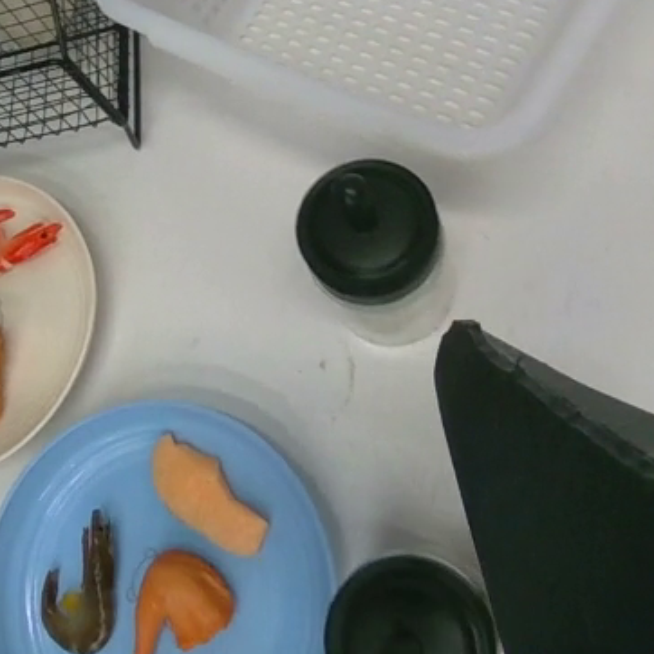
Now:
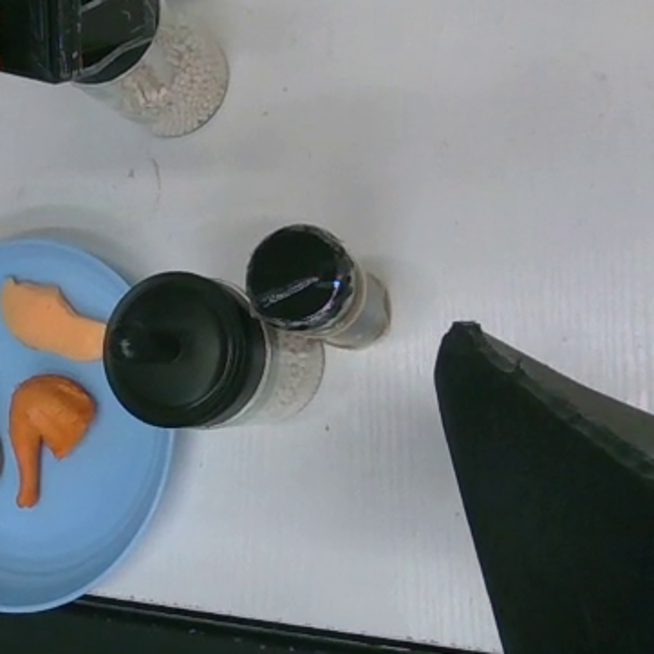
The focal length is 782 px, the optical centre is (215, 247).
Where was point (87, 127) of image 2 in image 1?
[284, 298]
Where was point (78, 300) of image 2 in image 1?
[239, 483]
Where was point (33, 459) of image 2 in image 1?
[152, 639]
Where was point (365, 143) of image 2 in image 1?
hidden
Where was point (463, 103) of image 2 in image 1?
out of view
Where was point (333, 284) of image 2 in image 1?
hidden
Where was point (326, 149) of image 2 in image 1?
hidden
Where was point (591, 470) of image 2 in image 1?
on the gripper
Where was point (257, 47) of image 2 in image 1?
[489, 278]
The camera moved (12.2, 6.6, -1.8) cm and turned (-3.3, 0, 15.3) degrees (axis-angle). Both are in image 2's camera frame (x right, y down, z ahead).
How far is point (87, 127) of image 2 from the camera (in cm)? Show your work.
In image 1: (284, 298)
Lens distortion: small
Corrected for the turn = (284, 298) rotated by (3.3, 0, -15.3) degrees = (289, 233)
Shift in x = 289 - 87 = 202 px
Pixels from centre = 289 - 215 = 74 px
Depth = (focal length * move right - pixels from centre * move ahead) / shift = (782 * 12.2 - 74 * (-1.8)) / 202 = (9540.4 - (-133.2)) / 202 = 9673.6 / 202 = 47.9 cm
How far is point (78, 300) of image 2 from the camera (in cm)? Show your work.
In image 1: (239, 483)
Lens distortion: small
Corrected for the turn = (239, 483) rotated by (3.3, 0, -15.3) degrees = (293, 421)
Shift in x = 293 - 78 = 215 px
Pixels from centre = 293 - 215 = 78 px
Depth = (focal length * move right - pixels from centre * move ahead) / shift = (782 * 12.2 - 78 * (-1.8)) / 215 = (9540.4 - (-140.4)) / 215 = 9680.8 / 215 = 45.0 cm
